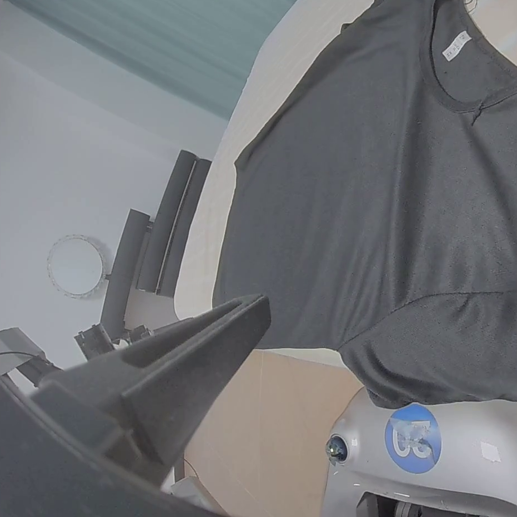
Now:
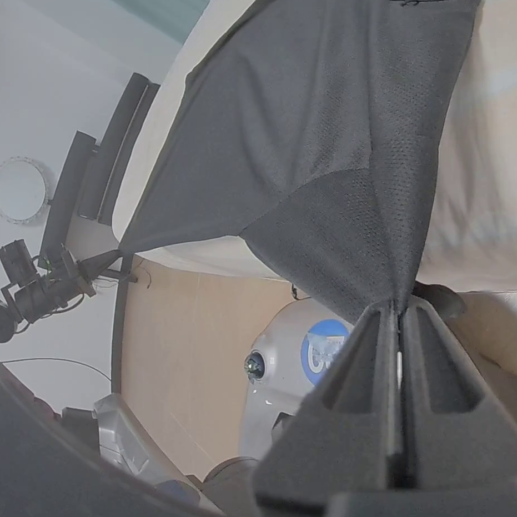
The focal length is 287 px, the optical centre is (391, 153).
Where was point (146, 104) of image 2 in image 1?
[198, 180]
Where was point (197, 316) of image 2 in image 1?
[264, 387]
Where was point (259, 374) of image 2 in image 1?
[341, 457]
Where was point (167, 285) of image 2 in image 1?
hidden
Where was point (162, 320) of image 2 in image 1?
[227, 389]
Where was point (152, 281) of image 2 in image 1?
hidden
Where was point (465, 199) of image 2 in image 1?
out of view
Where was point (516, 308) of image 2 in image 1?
out of view
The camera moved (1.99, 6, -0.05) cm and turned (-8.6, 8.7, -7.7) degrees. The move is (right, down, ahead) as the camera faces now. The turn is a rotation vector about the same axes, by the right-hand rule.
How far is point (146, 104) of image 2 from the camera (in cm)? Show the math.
Match in image 1: (198, 180)
Lens distortion: too large to triangulate
Depth ≈ 185.8 cm
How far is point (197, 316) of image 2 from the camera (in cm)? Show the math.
Match in image 1: (264, 387)
Lens distortion: too large to triangulate
Depth ≈ 100.3 cm
